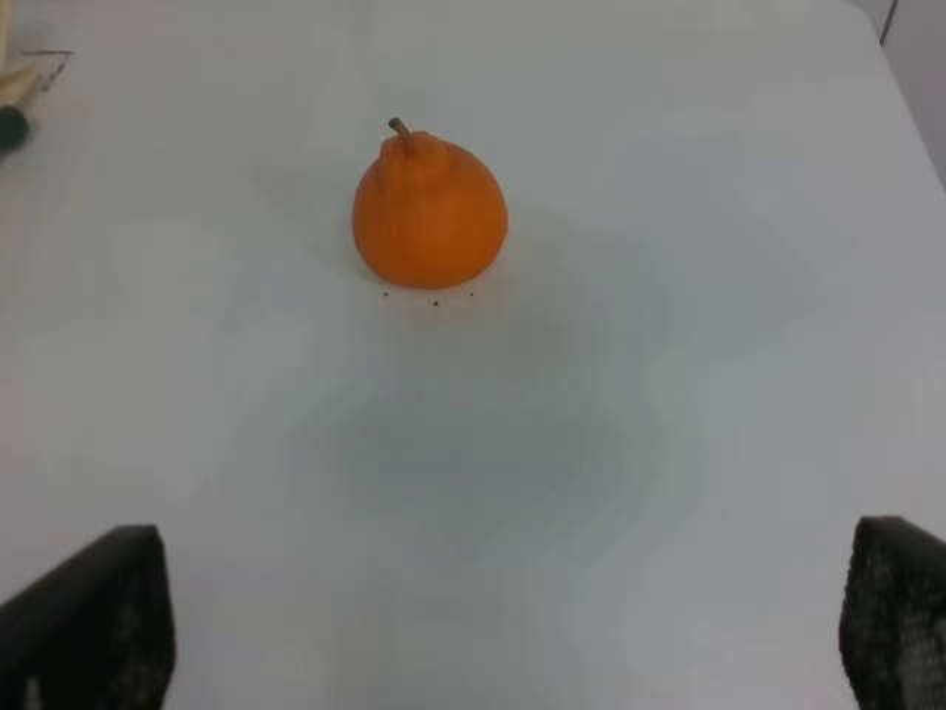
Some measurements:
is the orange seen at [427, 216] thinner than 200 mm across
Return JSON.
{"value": true}

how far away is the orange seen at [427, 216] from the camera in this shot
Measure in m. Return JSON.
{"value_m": 0.445}

